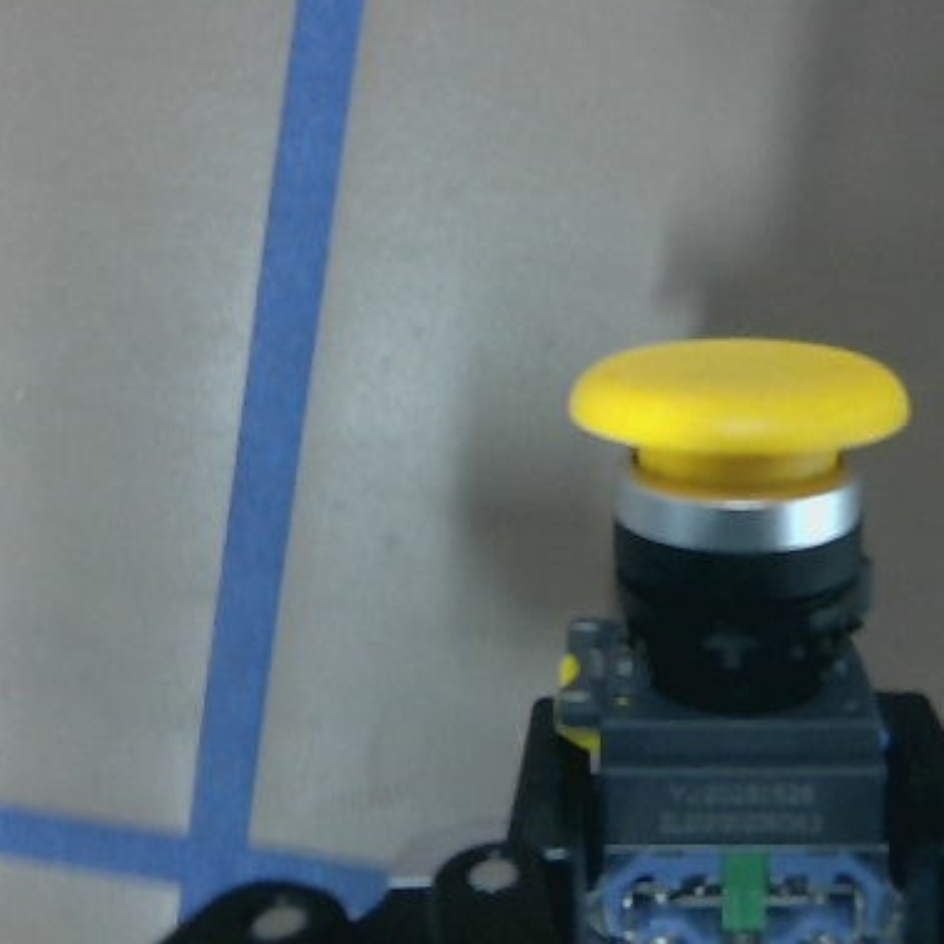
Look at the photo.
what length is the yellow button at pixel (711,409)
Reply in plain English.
About 1.6 in.
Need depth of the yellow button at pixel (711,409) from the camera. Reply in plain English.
Estimated at 5.1 in.
